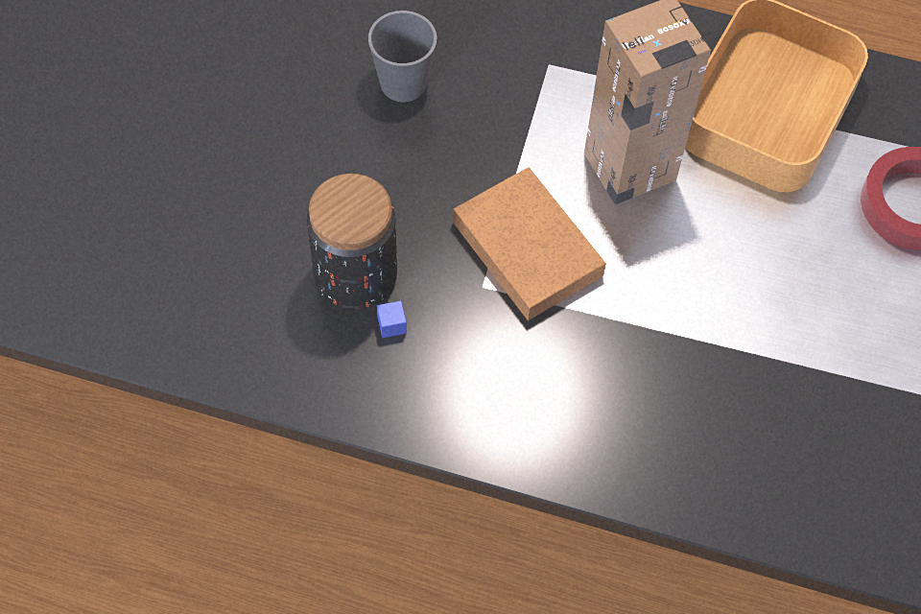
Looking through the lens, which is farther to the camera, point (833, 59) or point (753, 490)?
point (833, 59)

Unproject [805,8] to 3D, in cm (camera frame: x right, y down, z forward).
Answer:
(59.2, -51.3, 267.9)

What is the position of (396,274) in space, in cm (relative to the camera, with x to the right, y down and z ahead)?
(-6.2, -3.1, 151.3)

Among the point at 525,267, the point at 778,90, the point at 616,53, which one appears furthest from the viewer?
the point at 778,90

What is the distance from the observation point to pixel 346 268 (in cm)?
142.9

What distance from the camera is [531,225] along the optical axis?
4.994ft

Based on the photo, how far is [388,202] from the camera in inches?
55.70

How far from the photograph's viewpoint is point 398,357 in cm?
148.4

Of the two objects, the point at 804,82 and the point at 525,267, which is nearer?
the point at 525,267

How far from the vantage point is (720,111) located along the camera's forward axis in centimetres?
161.9

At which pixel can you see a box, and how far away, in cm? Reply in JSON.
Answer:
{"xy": [645, 98], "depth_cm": 141.0}

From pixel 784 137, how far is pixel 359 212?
0.476 metres

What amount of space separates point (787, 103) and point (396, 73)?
1.343ft

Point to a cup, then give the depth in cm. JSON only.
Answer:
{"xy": [402, 46], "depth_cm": 161.7}

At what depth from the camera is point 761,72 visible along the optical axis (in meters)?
1.643

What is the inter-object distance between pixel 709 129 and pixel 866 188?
16.8cm

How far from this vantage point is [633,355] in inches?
58.66

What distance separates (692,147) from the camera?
1589mm

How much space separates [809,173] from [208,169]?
1.979 ft
